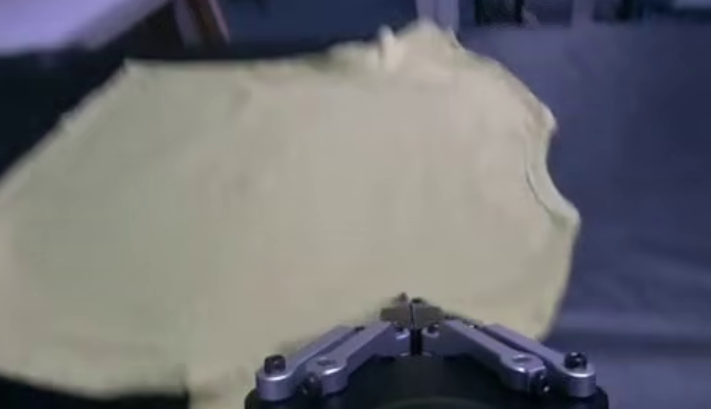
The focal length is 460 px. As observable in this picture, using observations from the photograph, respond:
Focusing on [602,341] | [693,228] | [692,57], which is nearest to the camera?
[602,341]

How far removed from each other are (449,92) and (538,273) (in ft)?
0.909

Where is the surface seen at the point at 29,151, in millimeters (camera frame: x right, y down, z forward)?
(-409, -66, 601)

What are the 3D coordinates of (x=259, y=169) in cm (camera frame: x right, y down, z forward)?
(-9.7, -3.6, 47.8)

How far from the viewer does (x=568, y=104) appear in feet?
1.586

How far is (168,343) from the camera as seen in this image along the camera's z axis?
344 millimetres

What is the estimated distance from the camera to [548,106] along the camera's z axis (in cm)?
48.8

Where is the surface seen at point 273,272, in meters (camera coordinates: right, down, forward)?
(-0.065, 0.055, 0.373)

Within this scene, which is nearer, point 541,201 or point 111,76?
point 541,201

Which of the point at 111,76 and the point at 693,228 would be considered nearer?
the point at 693,228

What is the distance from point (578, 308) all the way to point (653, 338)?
0.161 feet

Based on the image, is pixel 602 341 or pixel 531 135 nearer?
pixel 602 341

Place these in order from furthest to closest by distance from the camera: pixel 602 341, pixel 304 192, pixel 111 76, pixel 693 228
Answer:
pixel 111 76 → pixel 304 192 → pixel 693 228 → pixel 602 341

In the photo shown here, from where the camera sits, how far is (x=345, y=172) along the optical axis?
45.8 cm

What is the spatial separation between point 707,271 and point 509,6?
109.04 inches

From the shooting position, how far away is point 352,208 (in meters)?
0.416

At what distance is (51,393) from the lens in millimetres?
333

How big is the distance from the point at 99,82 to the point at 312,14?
8.842 feet

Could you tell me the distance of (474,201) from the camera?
0.399m

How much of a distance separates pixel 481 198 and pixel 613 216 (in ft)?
0.357

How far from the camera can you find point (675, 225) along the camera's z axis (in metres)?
0.346

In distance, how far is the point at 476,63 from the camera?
0.577m

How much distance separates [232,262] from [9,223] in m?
0.271
